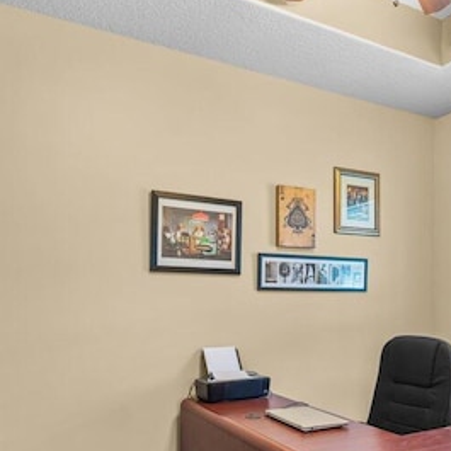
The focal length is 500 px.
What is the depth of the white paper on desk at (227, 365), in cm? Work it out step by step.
Edge pixels: (204, 372), (247, 372)
Actual span ~ 23.6 cm
Span in pixels = 247 - 204 = 43 px
Depth = focal length * actual span / span in pixels = 500 * 23.6 / 43 = 274.4 cm
